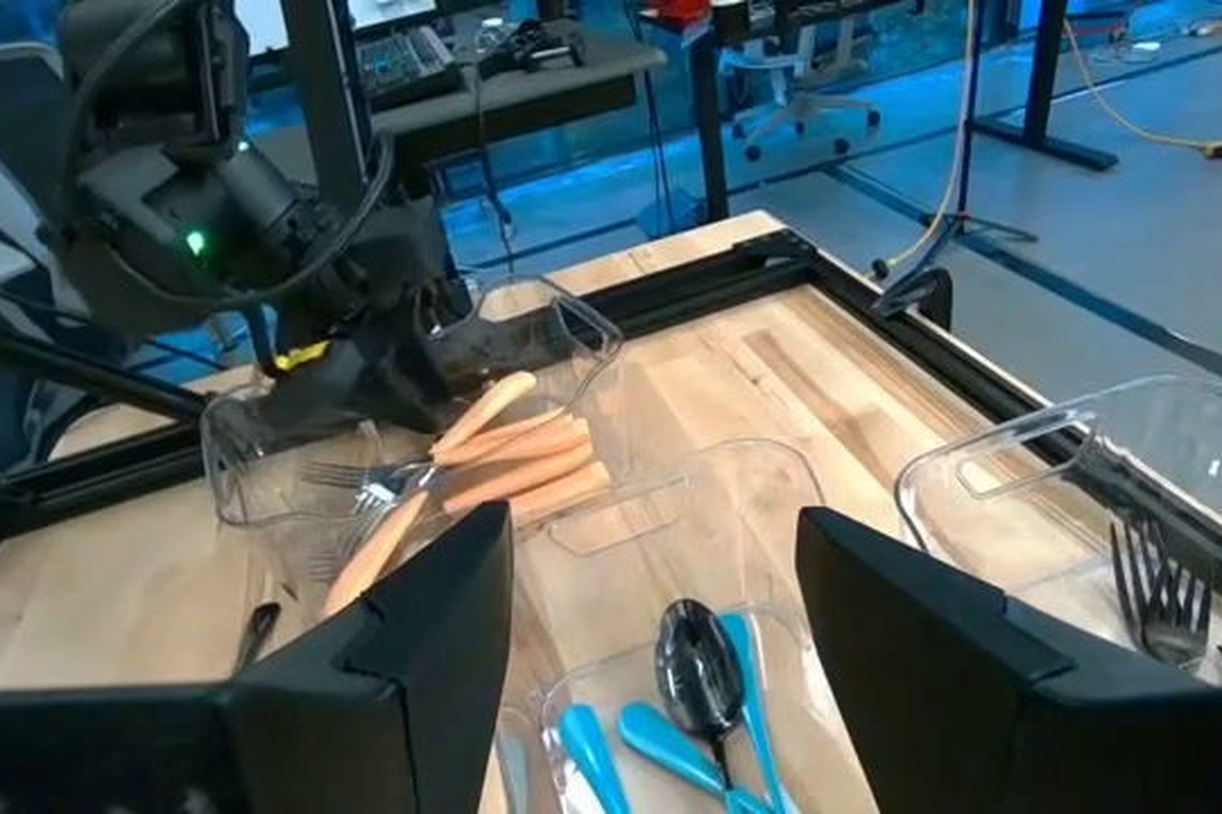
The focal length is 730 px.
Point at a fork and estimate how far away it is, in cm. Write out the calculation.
Pixel: (1166, 598)
Endpoints: (1118, 600), (1210, 587)
Apparent size = √((1210 − 1118)² + (600 − 587)²) = 93 px
Actual size ≈ 4.5 cm
Depth = focal length × actual size / apparent size = 730 × 4.5 / 93 = 35.3 cm
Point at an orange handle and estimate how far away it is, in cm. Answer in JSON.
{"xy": [392, 530], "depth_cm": 48.3}
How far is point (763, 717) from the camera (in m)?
0.349
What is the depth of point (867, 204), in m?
2.838
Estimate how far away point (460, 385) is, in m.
0.607
